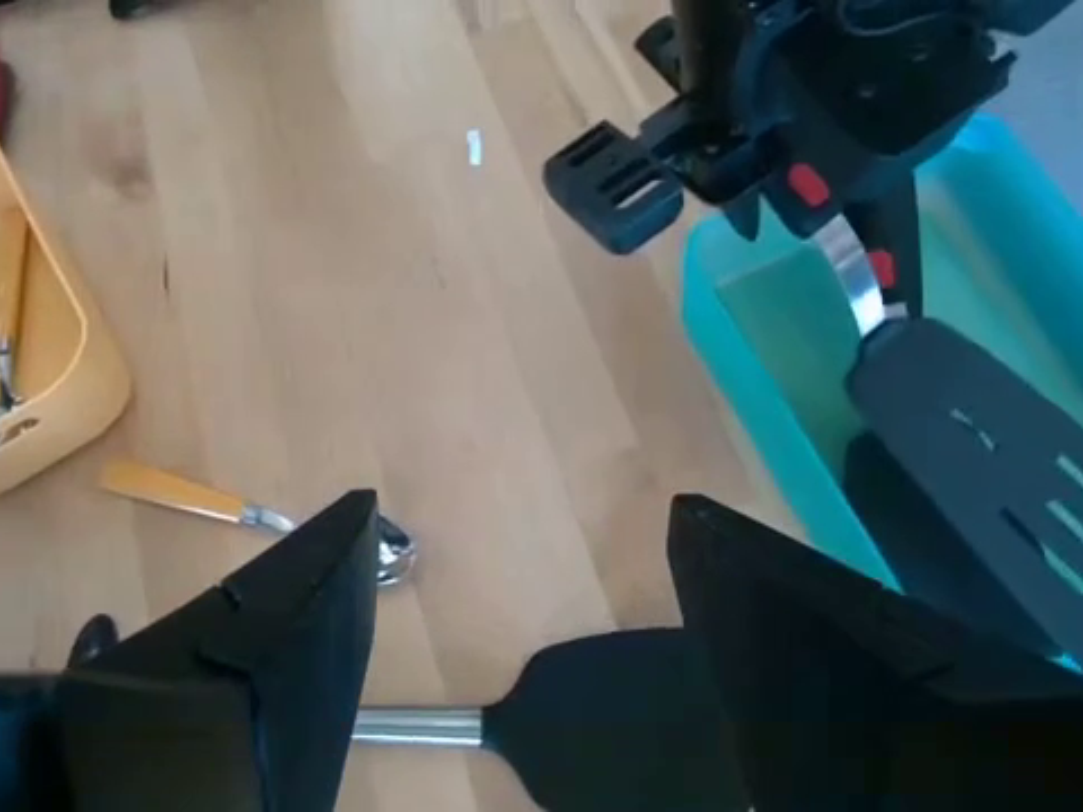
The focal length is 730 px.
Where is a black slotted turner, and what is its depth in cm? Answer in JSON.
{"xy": [1070, 528], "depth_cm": 29.3}
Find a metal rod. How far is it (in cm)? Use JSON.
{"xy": [389, 725], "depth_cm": 35.7}
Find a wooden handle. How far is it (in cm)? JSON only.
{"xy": [143, 483], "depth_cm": 41.3}
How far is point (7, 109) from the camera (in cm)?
52.3
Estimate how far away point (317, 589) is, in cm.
7.3
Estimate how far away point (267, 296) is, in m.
0.454
